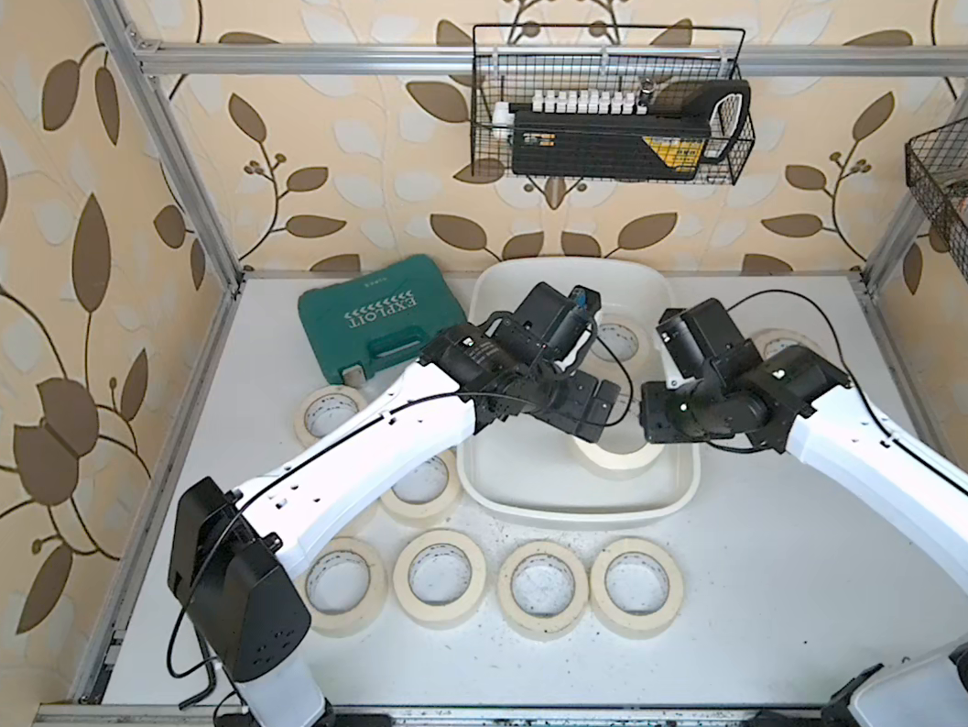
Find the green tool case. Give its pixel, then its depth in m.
(344, 322), 1.108 m
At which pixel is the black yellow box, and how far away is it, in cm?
(687, 126), 85.0 cm
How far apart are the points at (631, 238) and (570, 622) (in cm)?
66.9
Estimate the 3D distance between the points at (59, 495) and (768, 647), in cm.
89.8
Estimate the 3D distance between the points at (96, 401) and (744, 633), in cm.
88.4
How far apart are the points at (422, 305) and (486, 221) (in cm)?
19.3
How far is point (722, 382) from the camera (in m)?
0.60
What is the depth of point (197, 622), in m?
0.47
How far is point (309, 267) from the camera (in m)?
1.27
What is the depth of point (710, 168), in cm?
90.4
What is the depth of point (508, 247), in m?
1.23
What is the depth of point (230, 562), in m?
0.43
